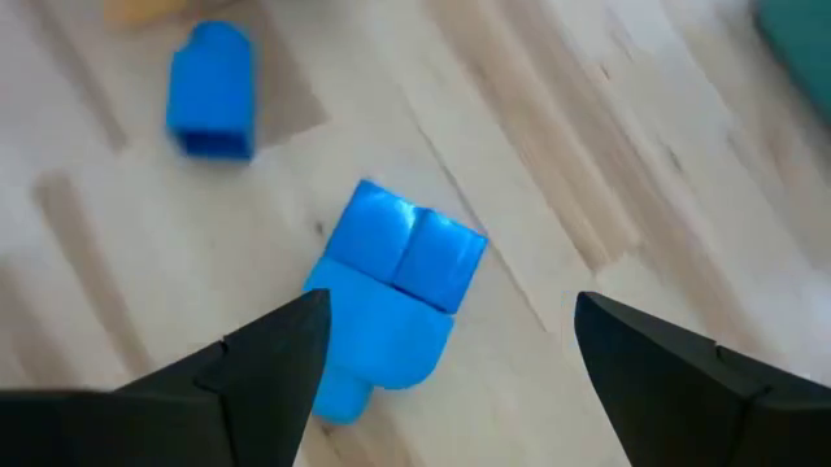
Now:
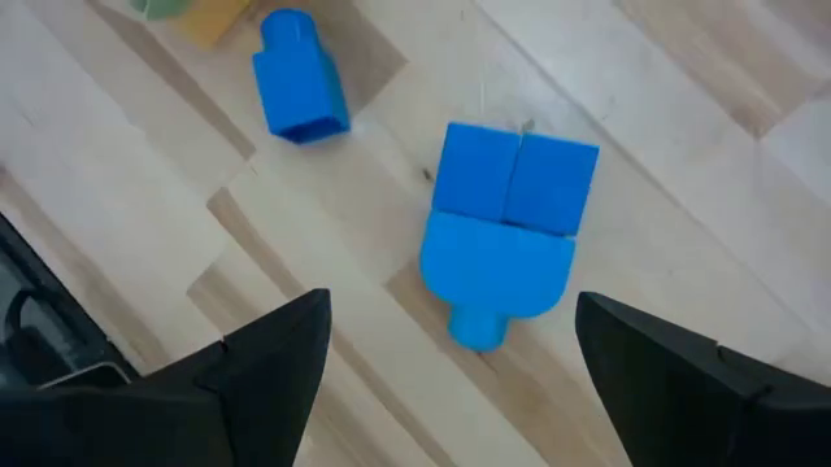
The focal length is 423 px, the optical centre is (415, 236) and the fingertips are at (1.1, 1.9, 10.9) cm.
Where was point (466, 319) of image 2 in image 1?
[330, 381]
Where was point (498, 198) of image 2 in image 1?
[393, 261]
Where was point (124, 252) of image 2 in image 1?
out of view
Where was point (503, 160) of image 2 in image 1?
[403, 227]
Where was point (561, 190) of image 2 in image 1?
[451, 268]
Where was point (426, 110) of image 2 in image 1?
[334, 168]
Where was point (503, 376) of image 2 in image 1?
[346, 462]
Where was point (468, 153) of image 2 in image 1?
[374, 214]
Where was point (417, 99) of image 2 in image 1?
[329, 155]
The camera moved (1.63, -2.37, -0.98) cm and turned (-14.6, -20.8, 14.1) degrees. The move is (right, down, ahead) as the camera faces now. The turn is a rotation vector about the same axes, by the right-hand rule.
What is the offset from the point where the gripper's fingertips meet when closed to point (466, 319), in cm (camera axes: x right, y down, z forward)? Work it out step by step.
In image 1: (330, 381)
Lens distortion: small
Without the rotation = (330, 381) rotated by (14.6, 20.8, -14.1) degrees = (508, 265)
Shift in y = 265 - 319 = -54 px
Pixels from centre = 265 - 236 = 29 px
Depth = (focal length * move down - pixels from centre * move ahead) / shift = (423 * (-2.37) - 29 * (-0.98)) / (-54) = (-1002.51 - (-28.42)) / (-54) = -974.09 / (-54) = 18.0 cm
Right of the camera = (x - centre x) * depth / focal length = (466 - 415) * 18.0 / 423 = 2.2 cm
Down from the camera = (y - centre y) * depth / focal length = (319 - 236) * 18.0 / 423 = 3.5 cm
Offset = (right, down, depth) - fingertips = (2.2, 3.5, 18.0) - (1.1, 1.9, 10.9) = (1.1, 1.6, 7.1) cm
Between the fingers? no
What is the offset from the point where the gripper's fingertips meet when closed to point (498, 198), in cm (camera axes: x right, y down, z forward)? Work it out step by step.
In image 1: (393, 261)
Lens distortion: small
Without the rotation = (393, 261) rotated by (14.6, 20.8, -14.1) degrees = (545, 135)
Shift in y = 135 - 198 = -63 px
Pixels from centre = 135 - 236 = -101 px
Depth = (focal length * move down - pixels from centre * move ahead) / shift = (423 * (-2.37) - (-101) * (-0.98)) / (-63) = (-1002.51 - 98.98) / (-63) = -1101.49 / (-63) = 17.5 cm
Right of the camera = (x - centre x) * depth / focal length = (498 - 415) * 17.5 / 423 = 3.4 cm
Down from the camera = (y - centre y) * depth / focal length = (198 - 236) * 17.5 / 423 = -1.6 cm
Offset = (right, down, depth) - fingertips = (3.4, -1.6, 17.5) - (1.1, 1.9, 10.9) = (2.3, -3.5, 6.6) cm
Between the fingers? no
